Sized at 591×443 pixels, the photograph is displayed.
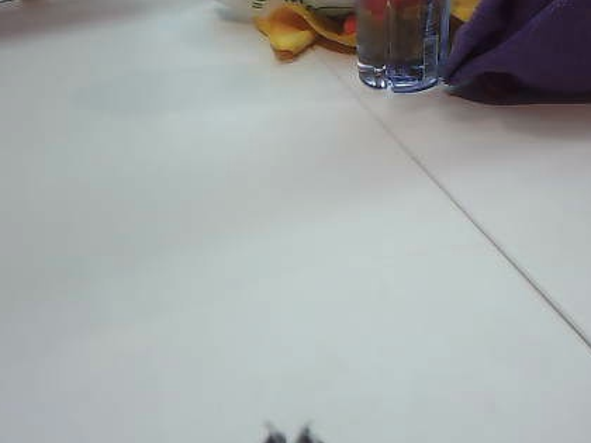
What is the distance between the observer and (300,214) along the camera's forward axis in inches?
13.05

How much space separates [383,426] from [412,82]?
0.25 metres

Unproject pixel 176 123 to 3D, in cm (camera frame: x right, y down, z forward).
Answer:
(-7.6, -6.3, 41.6)

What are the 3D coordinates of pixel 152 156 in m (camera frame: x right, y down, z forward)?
(-0.085, -0.039, 0.388)

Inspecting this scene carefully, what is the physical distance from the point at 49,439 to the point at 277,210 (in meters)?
0.15

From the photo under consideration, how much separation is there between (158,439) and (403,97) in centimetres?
26.9

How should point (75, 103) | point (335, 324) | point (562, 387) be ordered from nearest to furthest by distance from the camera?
1. point (562, 387)
2. point (335, 324)
3. point (75, 103)

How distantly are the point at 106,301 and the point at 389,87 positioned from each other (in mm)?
234

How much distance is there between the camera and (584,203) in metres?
0.32

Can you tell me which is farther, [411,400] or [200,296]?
[200,296]

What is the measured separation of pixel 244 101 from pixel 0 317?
0.673 ft

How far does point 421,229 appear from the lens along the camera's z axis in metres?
0.31

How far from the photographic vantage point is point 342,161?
36.6 cm

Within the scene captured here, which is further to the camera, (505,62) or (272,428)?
(505,62)

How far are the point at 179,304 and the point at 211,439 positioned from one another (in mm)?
71

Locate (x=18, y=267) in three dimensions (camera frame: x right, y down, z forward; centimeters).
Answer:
(-13.2, 2.2, 32.1)

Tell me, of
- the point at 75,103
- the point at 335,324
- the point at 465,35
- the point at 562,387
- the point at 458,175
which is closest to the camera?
the point at 562,387

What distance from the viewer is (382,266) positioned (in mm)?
296

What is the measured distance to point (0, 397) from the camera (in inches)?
10.30

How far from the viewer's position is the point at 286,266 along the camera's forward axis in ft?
0.99

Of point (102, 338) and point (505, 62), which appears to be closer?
point (102, 338)

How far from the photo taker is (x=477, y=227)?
31.4cm

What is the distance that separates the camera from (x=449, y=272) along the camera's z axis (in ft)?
0.95
